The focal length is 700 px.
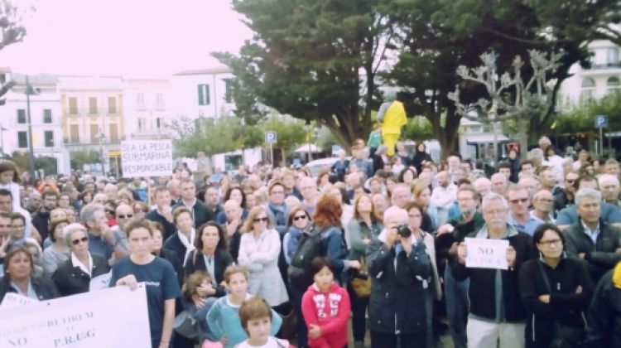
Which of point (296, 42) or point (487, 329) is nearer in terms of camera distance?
point (487, 329)

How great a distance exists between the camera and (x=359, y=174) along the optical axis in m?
11.0

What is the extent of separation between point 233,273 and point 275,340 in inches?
32.8

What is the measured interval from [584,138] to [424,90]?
29.1 metres

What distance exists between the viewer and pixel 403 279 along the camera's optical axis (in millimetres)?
6414

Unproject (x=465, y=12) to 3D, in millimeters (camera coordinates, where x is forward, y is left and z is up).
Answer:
(21656, -4811, 5017)

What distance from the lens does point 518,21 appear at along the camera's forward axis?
2172cm

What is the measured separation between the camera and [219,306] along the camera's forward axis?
598 cm

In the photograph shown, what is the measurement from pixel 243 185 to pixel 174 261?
193 inches

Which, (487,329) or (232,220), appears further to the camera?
(232,220)

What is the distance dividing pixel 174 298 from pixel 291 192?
5.58m

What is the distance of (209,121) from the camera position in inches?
2024

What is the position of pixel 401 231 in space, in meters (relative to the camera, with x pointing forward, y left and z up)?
(6.15, -0.81, -0.51)

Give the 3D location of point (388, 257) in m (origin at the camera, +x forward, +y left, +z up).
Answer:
(6.39, -0.72, -0.76)

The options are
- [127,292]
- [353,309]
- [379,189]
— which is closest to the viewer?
[127,292]

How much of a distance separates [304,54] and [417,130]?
2913cm

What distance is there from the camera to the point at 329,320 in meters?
6.57

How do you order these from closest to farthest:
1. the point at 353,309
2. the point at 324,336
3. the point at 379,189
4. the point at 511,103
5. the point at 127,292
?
the point at 127,292 < the point at 324,336 < the point at 353,309 < the point at 379,189 < the point at 511,103

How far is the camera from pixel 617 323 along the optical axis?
16.6 ft

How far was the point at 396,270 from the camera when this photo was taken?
21.1ft

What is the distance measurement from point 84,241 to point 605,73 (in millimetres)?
69317

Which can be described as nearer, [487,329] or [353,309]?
[487,329]

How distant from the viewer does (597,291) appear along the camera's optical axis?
521 centimetres
